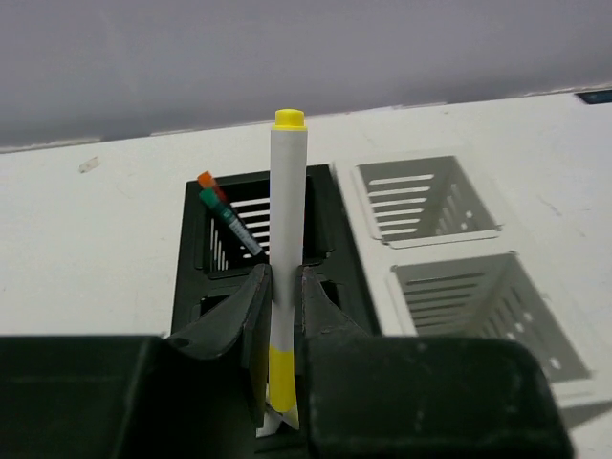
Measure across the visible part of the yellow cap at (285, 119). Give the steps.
Actual size ~ 1.0 cm
Opposite edges: (276, 119), (303, 120)
Size in the image = sqrt((303 - 276)**2 + (120 - 119)**2) = 27 px
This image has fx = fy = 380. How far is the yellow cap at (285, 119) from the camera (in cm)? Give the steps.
Distance = focal length * actual size / size in the image = 380 * 1.0 / 27 = 14.1 cm
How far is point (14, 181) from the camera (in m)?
0.490
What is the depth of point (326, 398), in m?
0.030
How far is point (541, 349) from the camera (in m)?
0.206
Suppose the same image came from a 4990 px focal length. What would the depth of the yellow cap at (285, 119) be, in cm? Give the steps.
Distance = focal length * actual size / size in the image = 4990 * 1.0 / 27 = 184.8 cm
